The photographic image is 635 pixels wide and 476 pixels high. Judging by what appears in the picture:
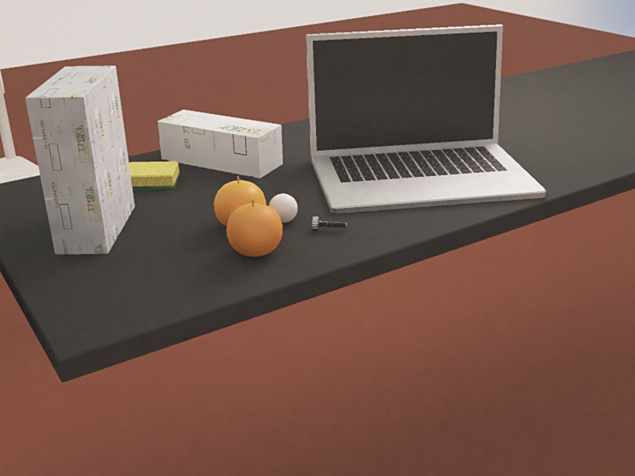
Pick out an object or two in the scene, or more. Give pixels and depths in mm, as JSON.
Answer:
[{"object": "box", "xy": [221, 143], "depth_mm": 1237}, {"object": "bolt", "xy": [325, 224], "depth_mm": 1048}]

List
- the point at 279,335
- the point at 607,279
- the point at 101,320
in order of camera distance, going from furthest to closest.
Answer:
the point at 607,279, the point at 279,335, the point at 101,320

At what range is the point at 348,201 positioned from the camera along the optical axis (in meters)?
1.113

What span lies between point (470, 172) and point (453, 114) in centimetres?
13.8

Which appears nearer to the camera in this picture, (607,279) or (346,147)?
(346,147)

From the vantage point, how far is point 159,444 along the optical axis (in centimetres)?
182.1

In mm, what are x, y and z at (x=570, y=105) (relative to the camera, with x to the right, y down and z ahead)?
(504, -265, 1547)

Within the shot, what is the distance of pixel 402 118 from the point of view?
128.0 cm

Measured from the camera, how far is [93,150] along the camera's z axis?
948 mm

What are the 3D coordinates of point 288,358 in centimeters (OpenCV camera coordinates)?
(-7.9, 33.0, 211.9)

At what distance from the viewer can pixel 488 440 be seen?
181.1cm

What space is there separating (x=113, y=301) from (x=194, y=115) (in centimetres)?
49.8

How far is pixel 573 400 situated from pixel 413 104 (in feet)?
3.381

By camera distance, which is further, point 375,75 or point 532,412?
point 532,412

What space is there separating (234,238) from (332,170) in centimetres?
30.9

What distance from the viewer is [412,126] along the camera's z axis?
128.7cm

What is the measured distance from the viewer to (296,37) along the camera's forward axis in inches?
228.90

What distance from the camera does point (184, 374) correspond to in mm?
2067
